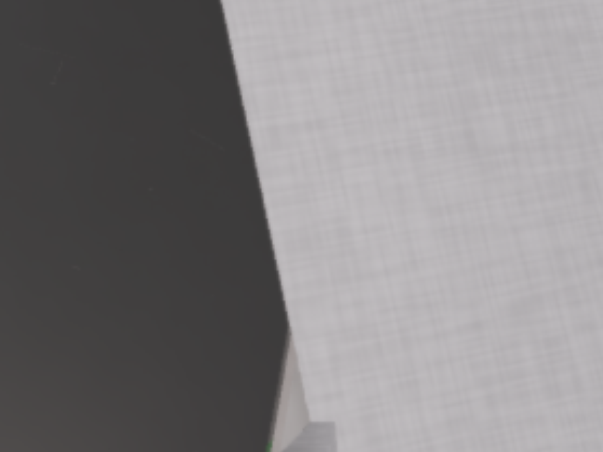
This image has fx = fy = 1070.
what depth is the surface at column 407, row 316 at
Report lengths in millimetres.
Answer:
260 mm.
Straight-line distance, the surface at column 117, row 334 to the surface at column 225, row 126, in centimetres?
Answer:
26.2 cm.
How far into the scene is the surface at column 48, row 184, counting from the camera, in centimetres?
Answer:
120.1 cm.
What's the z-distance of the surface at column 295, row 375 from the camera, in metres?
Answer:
0.256 m.
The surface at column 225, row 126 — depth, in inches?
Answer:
48.7 in.
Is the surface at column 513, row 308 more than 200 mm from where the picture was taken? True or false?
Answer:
True.
